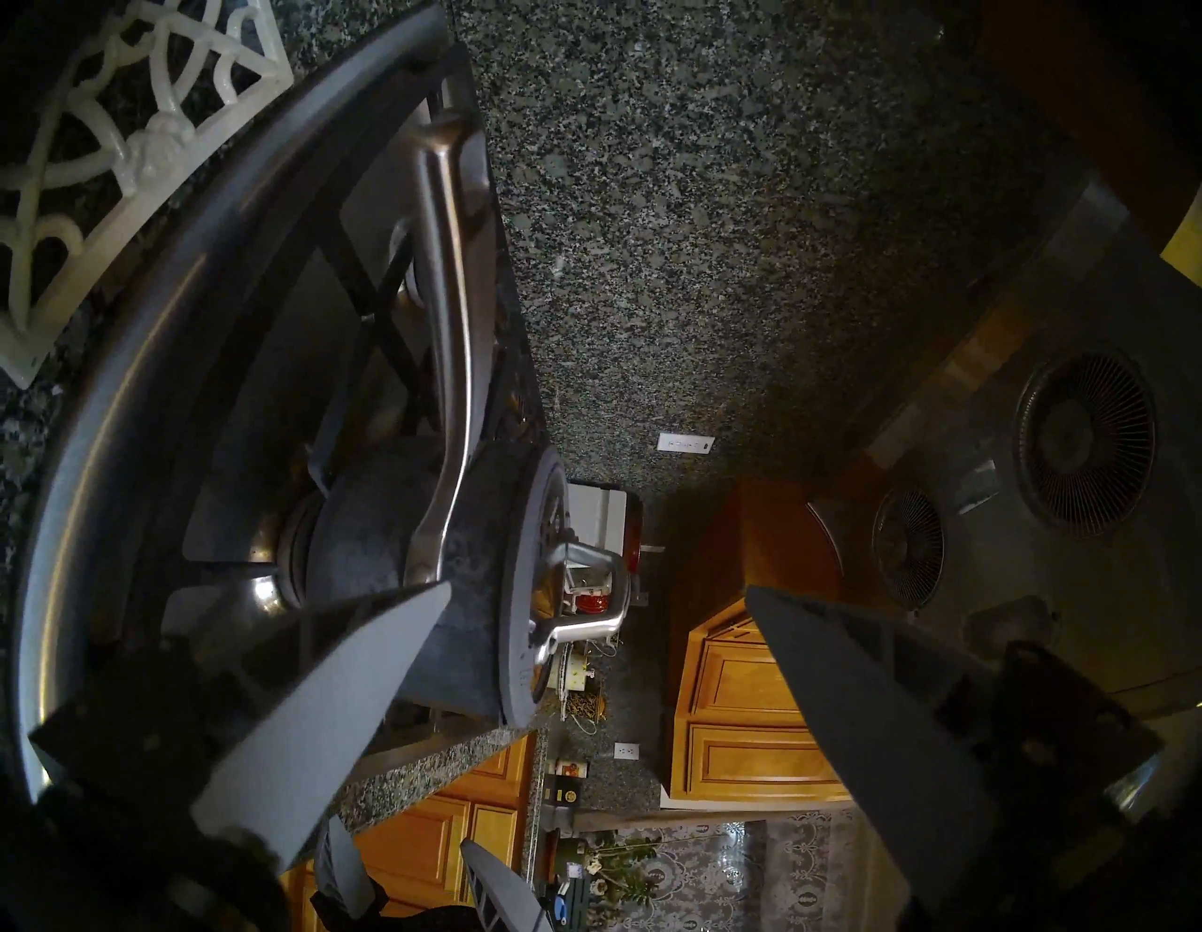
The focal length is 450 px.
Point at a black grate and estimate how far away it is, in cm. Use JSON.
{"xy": [907, 532], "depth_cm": 72.4}
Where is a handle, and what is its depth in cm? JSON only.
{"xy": [444, 150], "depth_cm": 8.0}
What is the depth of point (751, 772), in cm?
163.7
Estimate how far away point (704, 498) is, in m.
1.220
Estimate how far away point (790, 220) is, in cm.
47.7
